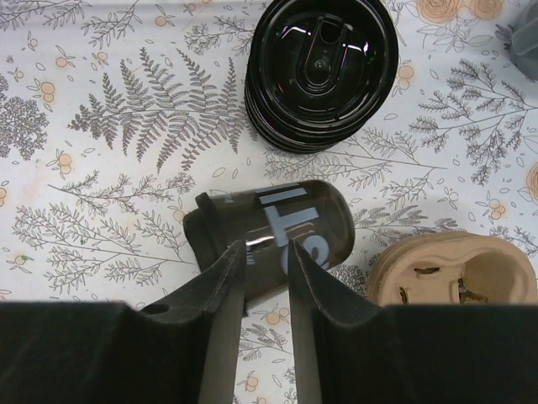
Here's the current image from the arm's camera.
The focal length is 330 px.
Of the brown pulp cup carrier or the lid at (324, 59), which one would someone be wrong to call the one on the right in this photo?
the lid
If image x increased to the left instead, would the x of the brown pulp cup carrier minus the x of the lid be positive or negative?
negative
